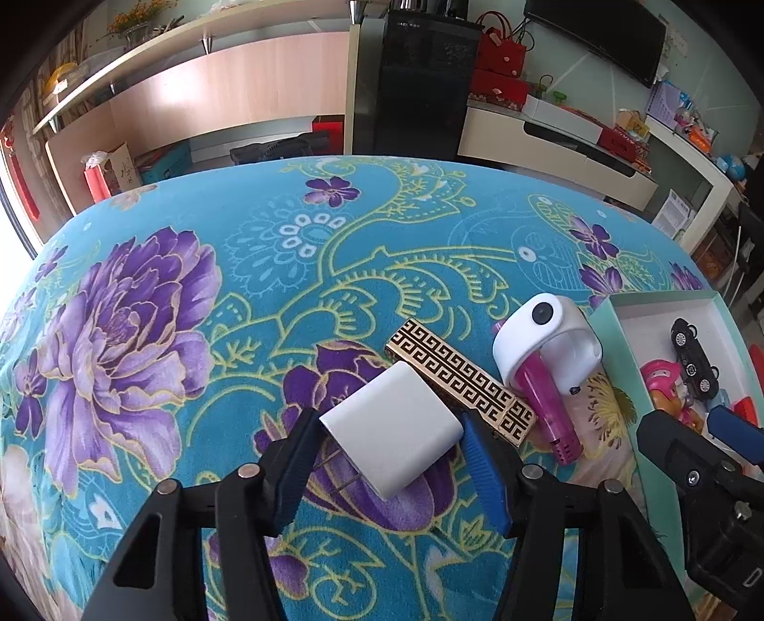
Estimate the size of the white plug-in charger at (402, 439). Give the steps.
Actual span ≈ 4.0 cm
Endpoints: (361, 388), (426, 469)
Span in pixels = √((426 − 361)² + (469 − 388)²) = 104 px
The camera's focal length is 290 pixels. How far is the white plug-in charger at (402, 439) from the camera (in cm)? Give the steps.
Distance = focal length × actual span / span in pixels = 290 × 4.0 / 104 = 11.2 cm
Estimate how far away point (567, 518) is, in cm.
5.9
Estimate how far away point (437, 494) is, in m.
0.11
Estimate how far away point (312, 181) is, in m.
0.22
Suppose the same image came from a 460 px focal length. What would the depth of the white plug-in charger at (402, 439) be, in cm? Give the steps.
Distance = focal length × actual span / span in pixels = 460 × 4.0 / 104 = 17.7 cm
